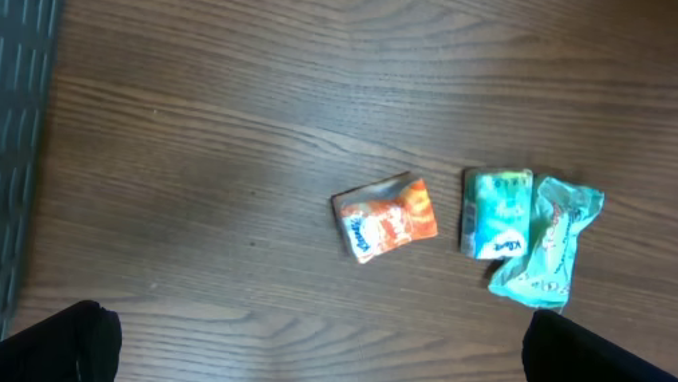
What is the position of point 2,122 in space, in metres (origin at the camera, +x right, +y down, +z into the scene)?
(-0.185, -0.037, 0.226)

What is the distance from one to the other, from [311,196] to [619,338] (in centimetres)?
34.4

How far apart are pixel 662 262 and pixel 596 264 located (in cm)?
7.4

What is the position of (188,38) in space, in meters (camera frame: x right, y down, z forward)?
(-0.116, -0.118, 0.324)

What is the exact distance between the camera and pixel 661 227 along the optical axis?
438mm

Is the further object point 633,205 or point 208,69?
point 633,205

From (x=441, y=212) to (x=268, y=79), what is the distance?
18.7 cm

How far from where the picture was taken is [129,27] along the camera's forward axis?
1.033 ft

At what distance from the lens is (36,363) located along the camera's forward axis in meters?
0.071

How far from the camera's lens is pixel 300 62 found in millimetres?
344

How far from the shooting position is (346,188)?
1.209ft

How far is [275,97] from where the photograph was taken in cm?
34.5

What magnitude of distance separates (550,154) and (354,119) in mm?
185

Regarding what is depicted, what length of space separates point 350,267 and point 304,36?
0.644 feet

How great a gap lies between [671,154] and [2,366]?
1.712 feet

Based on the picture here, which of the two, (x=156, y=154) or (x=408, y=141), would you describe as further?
(x=408, y=141)

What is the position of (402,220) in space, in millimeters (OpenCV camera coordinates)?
(49, 23, 347)

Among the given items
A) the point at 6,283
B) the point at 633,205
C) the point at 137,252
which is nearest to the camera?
the point at 6,283

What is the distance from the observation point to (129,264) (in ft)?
1.127

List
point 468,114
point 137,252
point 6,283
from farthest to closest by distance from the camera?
point 468,114 → point 137,252 → point 6,283

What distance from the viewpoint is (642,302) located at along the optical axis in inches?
17.63

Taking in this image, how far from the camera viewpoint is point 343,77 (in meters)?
0.353

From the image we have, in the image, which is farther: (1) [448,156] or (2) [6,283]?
(1) [448,156]
